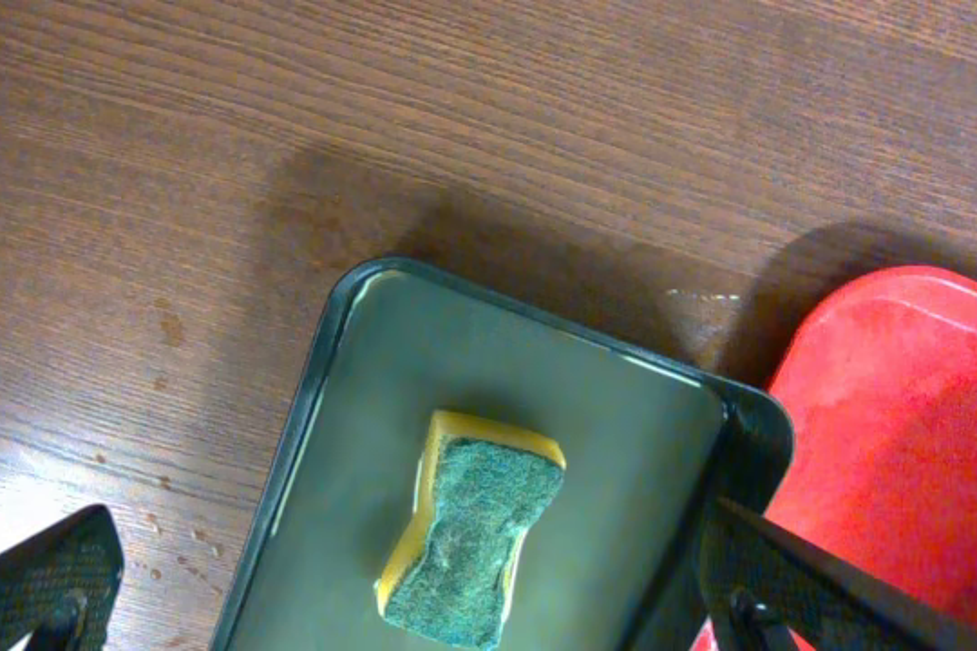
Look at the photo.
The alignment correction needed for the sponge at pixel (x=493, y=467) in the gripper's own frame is 3.2 cm to the right and 7.9 cm down.
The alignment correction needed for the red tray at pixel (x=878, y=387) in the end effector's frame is 21.0 cm to the right and 6.7 cm down.
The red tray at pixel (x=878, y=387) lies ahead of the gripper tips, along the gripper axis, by 15.2 cm.
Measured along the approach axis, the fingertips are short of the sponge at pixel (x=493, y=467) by 11.3 cm.
